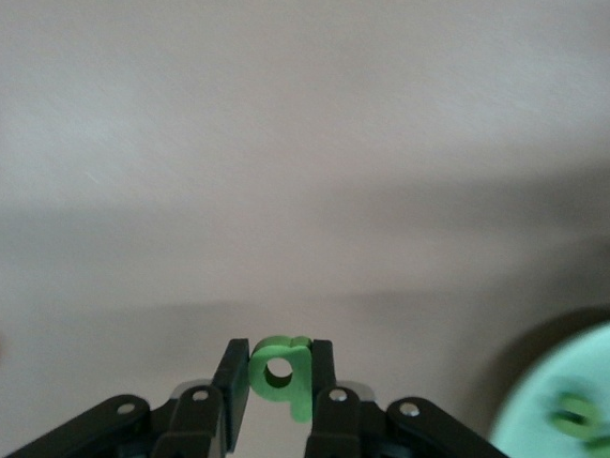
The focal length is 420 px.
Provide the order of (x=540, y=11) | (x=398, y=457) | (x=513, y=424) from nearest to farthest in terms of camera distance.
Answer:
(x=398, y=457)
(x=540, y=11)
(x=513, y=424)

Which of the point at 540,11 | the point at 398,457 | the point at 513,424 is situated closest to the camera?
the point at 398,457

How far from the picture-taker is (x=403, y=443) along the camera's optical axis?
10.4 cm

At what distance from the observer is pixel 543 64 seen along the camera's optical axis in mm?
228

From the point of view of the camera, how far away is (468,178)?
23.8 centimetres

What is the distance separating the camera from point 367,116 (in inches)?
9.18

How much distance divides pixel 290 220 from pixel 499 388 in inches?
6.57

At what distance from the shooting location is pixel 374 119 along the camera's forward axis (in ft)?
0.765

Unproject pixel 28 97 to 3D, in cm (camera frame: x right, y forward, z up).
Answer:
(-15.8, 23.4, 7.5)

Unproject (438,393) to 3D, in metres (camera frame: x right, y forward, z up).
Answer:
(0.083, 0.258, -0.102)

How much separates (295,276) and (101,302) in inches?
4.72

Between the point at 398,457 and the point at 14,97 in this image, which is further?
the point at 14,97

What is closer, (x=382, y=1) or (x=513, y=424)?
(x=382, y=1)

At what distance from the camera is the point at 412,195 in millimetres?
240

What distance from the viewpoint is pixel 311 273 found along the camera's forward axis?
24.7 centimetres

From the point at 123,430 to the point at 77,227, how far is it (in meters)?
0.175

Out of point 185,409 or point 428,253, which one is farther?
point 428,253

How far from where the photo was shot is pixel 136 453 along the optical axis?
0.106 m

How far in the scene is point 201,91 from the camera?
232 millimetres

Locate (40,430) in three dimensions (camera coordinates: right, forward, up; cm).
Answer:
(-17.0, 26.6, -12.9)

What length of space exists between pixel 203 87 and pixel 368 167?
104mm

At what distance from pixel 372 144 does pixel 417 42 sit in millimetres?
61

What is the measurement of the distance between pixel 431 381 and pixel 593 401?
0.323 feet
